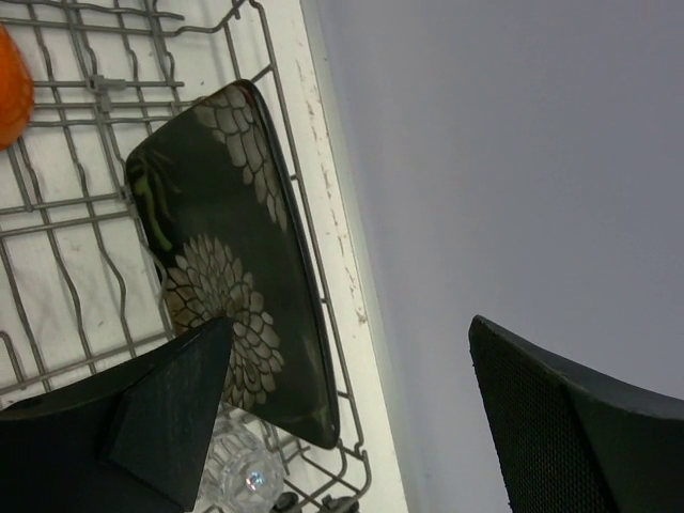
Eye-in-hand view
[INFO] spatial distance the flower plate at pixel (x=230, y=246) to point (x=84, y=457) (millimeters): 203
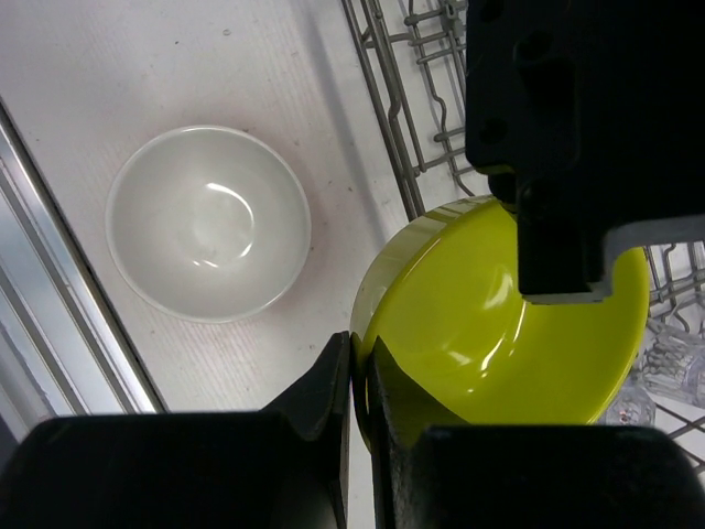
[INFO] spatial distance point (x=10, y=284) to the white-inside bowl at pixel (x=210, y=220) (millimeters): 136
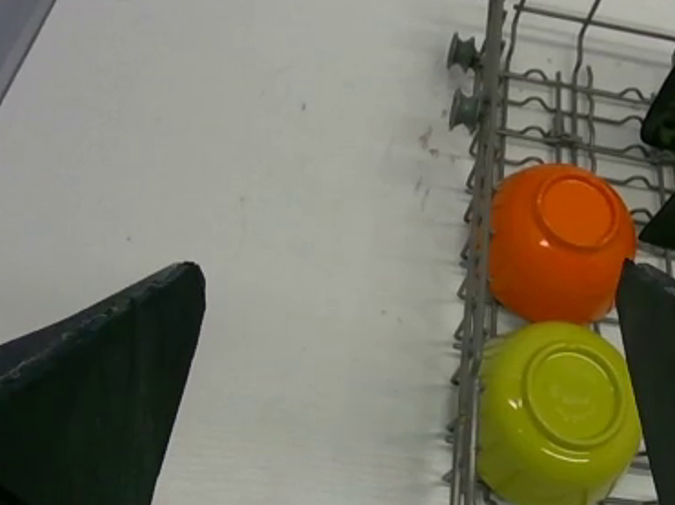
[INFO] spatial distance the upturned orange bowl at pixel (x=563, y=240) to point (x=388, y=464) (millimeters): 169
